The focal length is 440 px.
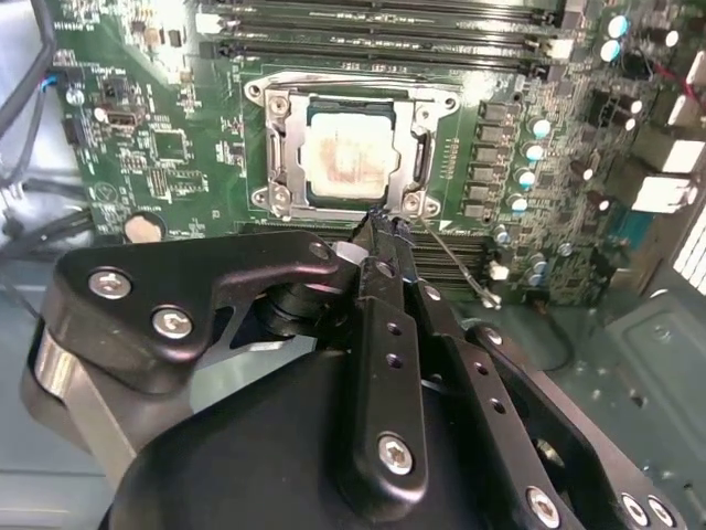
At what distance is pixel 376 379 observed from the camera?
2.93 inches

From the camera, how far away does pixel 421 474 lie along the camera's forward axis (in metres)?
0.061

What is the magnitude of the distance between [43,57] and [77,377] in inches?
6.99

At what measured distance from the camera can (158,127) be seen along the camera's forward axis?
218 millimetres

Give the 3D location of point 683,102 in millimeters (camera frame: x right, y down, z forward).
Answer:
(149, -72, 194)

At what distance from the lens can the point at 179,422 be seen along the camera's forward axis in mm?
61

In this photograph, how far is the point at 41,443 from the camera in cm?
17.3

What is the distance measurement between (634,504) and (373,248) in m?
0.087

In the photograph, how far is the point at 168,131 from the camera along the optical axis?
0.718 feet

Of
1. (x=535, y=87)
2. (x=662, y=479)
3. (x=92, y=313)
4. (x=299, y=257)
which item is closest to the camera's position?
(x=92, y=313)

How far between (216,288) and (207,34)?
15.0cm

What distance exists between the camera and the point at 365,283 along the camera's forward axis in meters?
0.110

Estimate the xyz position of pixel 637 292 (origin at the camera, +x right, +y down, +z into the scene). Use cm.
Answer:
(15.5, 1.6, 23.5)

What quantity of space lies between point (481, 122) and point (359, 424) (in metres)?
0.188

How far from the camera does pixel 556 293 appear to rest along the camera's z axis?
27.1 cm

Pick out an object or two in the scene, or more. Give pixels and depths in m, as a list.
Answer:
- cpu (348, 160): 0.218 m
- thin locking lever (466, 275): 0.254 m

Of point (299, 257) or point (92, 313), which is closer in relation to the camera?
point (92, 313)

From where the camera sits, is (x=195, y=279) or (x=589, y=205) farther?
(x=589, y=205)
